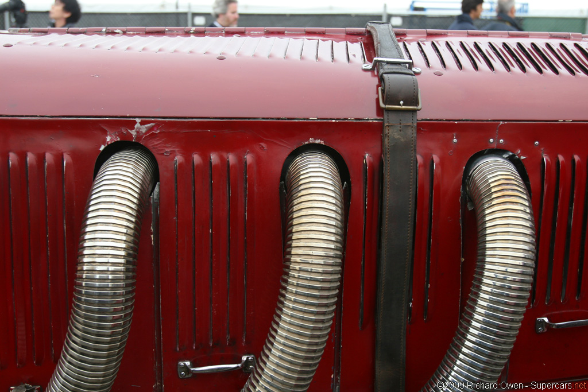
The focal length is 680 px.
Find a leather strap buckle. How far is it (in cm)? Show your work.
Pixel: (398, 105)
Edges: (379, 100), (422, 107)
Span in the image = √((422 - 379)² + (107 - 100)²) = 44 px
Real span ≈ 6.5 cm
Distance from the camera = focal length · real span / span in the image = 680 · 6.5 / 44 = 100.5 cm
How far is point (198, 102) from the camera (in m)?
1.013
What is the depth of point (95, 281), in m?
0.931
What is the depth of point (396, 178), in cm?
101.1
